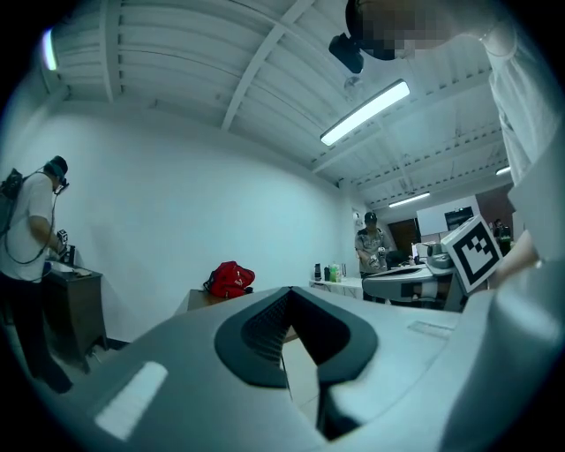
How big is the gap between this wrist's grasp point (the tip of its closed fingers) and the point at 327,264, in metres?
2.283

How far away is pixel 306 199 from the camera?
2172 millimetres

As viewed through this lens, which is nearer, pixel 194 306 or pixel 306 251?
pixel 194 306

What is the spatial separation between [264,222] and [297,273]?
830mm

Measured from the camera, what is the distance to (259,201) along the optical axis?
163.9 centimetres

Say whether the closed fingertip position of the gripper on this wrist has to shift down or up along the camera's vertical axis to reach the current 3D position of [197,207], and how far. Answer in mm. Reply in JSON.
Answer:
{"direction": "up", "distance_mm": 238}

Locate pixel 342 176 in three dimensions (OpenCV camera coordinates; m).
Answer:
(1.331, -1.136, 2.828)

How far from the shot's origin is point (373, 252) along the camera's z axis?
1.582 metres

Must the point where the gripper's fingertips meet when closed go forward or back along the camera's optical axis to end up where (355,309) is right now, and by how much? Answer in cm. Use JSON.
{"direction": "back", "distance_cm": 4.3}

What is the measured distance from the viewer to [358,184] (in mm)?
3113

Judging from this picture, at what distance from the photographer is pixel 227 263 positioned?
1.139 m

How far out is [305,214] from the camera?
2.082 metres

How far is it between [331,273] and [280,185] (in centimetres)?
142.4

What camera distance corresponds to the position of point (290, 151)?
2.162 meters

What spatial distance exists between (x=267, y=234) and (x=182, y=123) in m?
1.801

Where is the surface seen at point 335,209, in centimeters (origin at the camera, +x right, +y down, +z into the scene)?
(105.3, -32.7, 265.6)

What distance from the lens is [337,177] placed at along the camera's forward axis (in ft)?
9.525

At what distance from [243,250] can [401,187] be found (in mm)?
4348

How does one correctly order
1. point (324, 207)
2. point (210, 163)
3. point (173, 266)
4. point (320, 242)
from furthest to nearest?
point (324, 207), point (320, 242), point (210, 163), point (173, 266)

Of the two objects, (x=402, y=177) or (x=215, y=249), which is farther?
(x=402, y=177)

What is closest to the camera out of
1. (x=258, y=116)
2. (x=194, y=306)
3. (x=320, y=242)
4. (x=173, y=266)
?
(x=194, y=306)

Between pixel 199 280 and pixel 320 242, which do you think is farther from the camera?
pixel 320 242

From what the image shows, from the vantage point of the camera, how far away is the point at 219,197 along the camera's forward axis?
1347 mm

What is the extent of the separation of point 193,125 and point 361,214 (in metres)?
3.607

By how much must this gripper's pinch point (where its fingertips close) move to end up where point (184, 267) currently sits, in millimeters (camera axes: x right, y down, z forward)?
(-924, 337, 912)

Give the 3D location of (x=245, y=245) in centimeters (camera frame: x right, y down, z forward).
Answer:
(-42.2, 22.6, 142.6)

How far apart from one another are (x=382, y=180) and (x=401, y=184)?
35.95 inches
